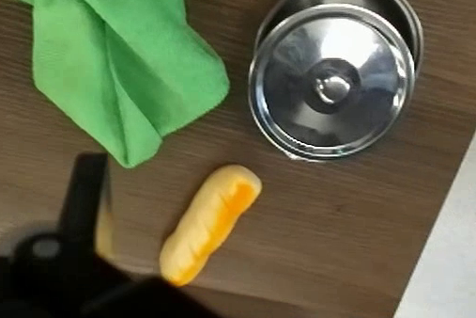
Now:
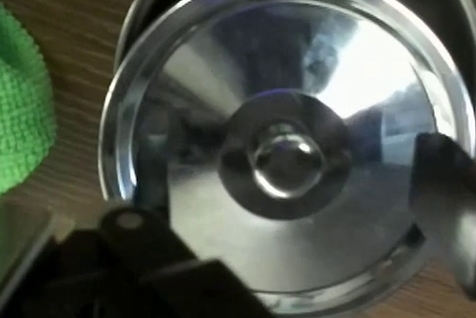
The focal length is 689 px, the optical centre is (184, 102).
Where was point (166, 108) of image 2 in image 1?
[277, 69]
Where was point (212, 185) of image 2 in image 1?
[300, 100]
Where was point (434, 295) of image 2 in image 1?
[404, 148]
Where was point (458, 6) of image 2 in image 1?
[403, 14]
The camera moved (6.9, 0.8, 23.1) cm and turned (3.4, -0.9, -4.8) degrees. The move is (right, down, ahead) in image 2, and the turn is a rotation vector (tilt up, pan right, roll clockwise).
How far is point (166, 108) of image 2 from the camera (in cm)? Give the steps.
In image 1: (277, 69)
Lens distortion: small
Without the rotation = (277, 69) rotated by (-3.4, 0.9, 4.8) degrees = (289, 118)
Shift in x = 289 − 166 = 123 px
Pixels from centre = 289 − 184 = 105 px
Depth = (focal length × move right − pixels from centre × move ahead) / shift = (689 × 6.9 − 105 × 23.1) / 123 = (4754.1 − 2425.5) / 123 = 2328.6 / 123 = 18.9 cm
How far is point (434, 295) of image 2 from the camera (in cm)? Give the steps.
In image 1: (404, 148)
Lens distortion: small
Without the rotation = (404, 148) rotated by (-3.4, 0.9, 4.8) degrees = (411, 209)
Shift in y = 209 − 295 = -86 px
Pixels from centre = 209 − 102 = 107 px
Depth = (focal length × move down − pixels from centre × move ahead) / shift = (689 × 0.8 − 107 × 23.1) / (-86) = (551.2 − 2471.7) / (-86) = -1920.5 / (-86) = 22.3 cm
